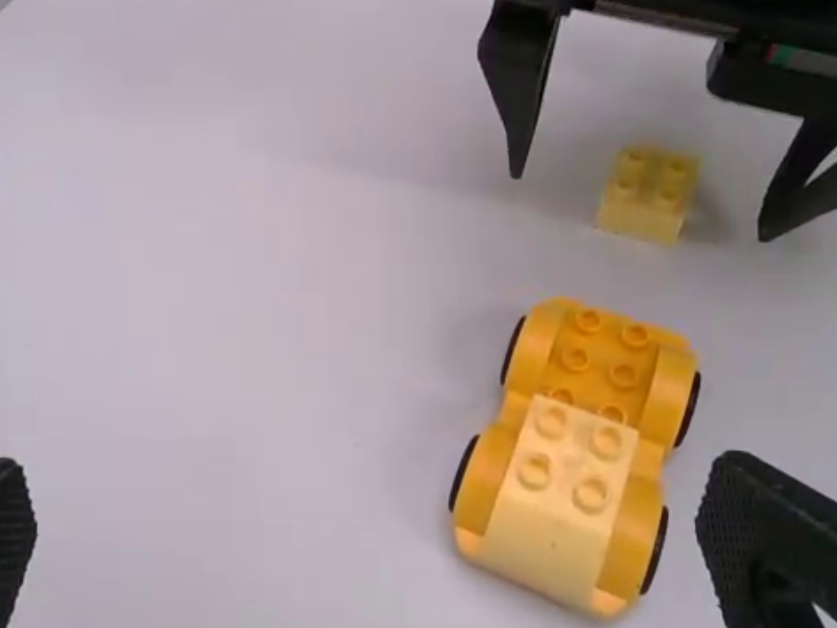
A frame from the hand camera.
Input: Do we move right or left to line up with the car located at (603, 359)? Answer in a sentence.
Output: Relative to the end effector, the car located at (603, 359) falls on the right.
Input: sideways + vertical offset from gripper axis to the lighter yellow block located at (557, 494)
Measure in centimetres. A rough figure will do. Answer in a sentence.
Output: It's 5 cm to the right and 7 cm down in the gripper's frame.
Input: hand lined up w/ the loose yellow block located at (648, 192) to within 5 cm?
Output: no
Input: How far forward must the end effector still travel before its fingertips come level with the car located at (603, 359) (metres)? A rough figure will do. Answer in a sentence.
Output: Projected onto the approach axis, the distance from the fingertips to the car located at (603, 359) comes to 0.12 m.
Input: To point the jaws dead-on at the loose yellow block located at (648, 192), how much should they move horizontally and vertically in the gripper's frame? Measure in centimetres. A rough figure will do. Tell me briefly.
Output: Move 11 cm to the right and 3 cm down.
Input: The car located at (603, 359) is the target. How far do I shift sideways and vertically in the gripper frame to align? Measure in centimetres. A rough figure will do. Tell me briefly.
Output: Move 8 cm to the right and 6 cm down.
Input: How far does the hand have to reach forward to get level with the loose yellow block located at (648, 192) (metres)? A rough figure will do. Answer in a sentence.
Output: Depth-wise, along the approach, the loose yellow block located at (648, 192) lies in front of the fingers by 0.19 m.
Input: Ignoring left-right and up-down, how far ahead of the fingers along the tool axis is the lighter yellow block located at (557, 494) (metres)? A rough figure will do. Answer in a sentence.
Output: Depth-wise, along the approach, the lighter yellow block located at (557, 494) lies in front of the fingers by 0.07 m.
